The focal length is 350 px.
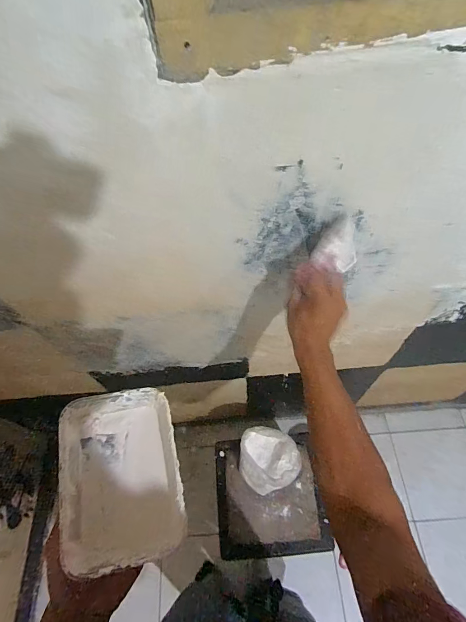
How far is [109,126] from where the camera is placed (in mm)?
338

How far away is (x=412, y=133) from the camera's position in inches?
15.00

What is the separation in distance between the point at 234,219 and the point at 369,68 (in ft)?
0.70

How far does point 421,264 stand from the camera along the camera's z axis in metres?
0.58

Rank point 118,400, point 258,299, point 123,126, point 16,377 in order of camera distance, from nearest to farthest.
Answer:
point 123,126 → point 118,400 → point 258,299 → point 16,377

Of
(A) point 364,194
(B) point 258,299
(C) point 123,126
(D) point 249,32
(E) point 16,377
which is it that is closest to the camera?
(D) point 249,32

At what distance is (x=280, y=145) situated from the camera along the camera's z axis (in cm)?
37.8

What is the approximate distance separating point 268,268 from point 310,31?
31.5cm

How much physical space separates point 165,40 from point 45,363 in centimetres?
85.1

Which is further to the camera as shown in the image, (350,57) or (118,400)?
(118,400)

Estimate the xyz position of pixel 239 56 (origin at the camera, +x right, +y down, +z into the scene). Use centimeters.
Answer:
(0.6, -22.2, 30.7)

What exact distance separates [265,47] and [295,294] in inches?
11.26

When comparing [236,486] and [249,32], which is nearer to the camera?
[249,32]

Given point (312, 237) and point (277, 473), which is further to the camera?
point (277, 473)

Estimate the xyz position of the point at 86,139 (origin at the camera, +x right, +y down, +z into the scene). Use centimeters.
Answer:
(-14.4, -16.9, 34.6)

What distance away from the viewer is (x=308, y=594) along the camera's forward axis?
108.2 cm

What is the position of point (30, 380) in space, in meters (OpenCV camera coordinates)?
(-0.529, 0.181, 0.919)

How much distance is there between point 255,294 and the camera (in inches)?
24.62

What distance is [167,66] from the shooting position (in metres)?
0.31

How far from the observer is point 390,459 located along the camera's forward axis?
128.3 cm

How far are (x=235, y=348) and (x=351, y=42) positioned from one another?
594mm

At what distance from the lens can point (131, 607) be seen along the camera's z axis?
110.1 centimetres

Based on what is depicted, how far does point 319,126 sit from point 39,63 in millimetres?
259
